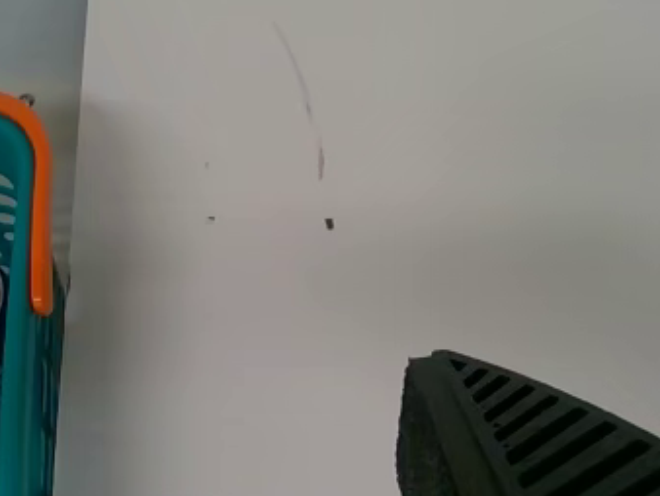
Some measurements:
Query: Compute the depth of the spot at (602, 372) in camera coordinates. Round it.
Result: ~35 centimetres
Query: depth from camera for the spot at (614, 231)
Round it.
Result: ~39 centimetres
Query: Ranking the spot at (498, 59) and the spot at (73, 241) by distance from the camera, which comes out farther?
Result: the spot at (498, 59)
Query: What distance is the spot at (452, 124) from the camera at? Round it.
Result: ~41 centimetres
